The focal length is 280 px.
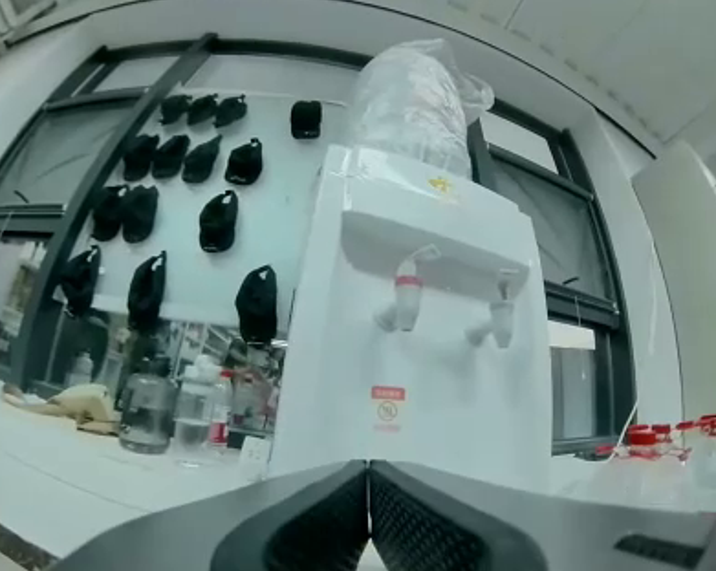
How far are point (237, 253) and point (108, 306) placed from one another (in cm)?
51.4

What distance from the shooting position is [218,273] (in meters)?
0.916

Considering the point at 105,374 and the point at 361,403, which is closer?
the point at 361,403

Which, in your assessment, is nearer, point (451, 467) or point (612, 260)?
point (451, 467)

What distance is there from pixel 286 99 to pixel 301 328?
1539 mm

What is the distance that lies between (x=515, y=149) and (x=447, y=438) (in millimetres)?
1920

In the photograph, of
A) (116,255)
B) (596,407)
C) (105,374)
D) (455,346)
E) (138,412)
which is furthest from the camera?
(596,407)

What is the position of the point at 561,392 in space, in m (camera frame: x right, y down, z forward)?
(0.964, 0.479, 1.059)

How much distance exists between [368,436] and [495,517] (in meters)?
0.191

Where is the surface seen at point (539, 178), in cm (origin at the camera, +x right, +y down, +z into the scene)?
(103.0, -64.5, 140.3)

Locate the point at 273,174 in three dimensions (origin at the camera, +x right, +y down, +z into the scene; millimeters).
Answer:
(-348, -468, 1113)

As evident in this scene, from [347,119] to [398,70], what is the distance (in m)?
0.162

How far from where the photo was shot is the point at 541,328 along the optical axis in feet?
0.968

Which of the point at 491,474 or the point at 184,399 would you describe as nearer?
the point at 491,474

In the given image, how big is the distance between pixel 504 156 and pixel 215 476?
1783 millimetres

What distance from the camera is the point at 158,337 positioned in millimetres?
819

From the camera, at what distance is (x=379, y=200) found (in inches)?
11.06

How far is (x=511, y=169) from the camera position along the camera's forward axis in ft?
4.471

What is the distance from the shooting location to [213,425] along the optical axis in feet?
1.898

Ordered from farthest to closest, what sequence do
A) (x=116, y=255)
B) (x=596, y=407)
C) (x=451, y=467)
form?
1. (x=596, y=407)
2. (x=116, y=255)
3. (x=451, y=467)

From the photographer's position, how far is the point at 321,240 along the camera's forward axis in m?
0.249

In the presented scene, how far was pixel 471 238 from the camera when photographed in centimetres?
29.7

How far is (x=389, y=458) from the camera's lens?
0.714 feet
